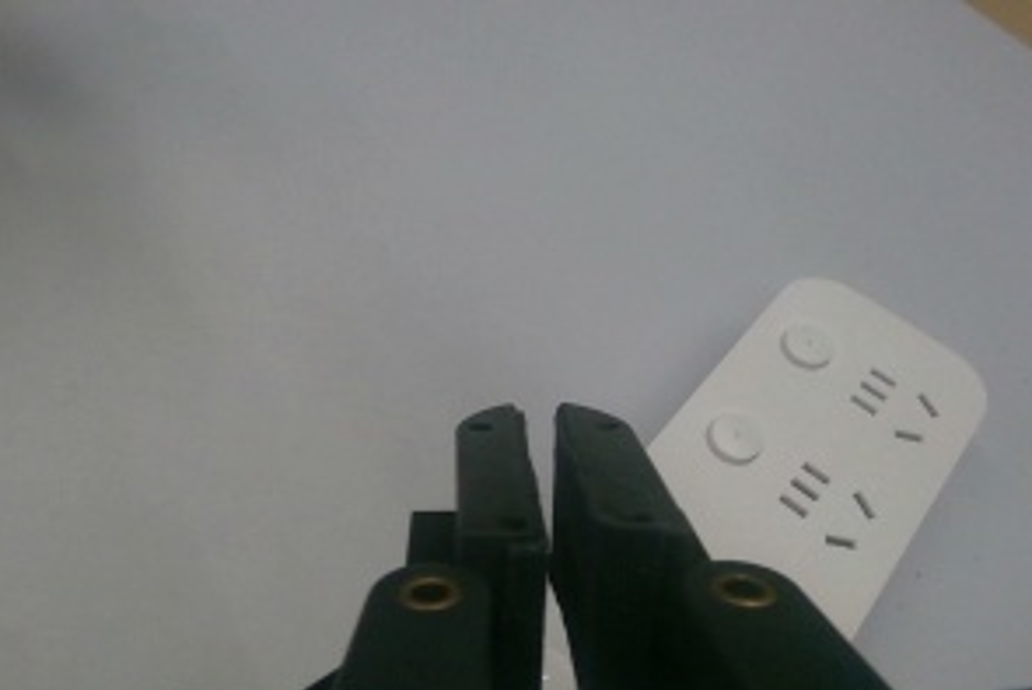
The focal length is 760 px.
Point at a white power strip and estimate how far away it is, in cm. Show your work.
Location: (806, 450)
Edges: (709, 379), (926, 508)
Size in the image = √((926 - 709)² + (508 - 379)²) = 252 px
True size ≈ 6.6 cm
Depth = focal length × true size / size in the image = 760 × 6.6 / 252 = 19.9 cm
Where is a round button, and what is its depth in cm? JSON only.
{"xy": [736, 443], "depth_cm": 20.6}
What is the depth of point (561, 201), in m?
0.293
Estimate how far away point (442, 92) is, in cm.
32.0
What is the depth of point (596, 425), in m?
0.096
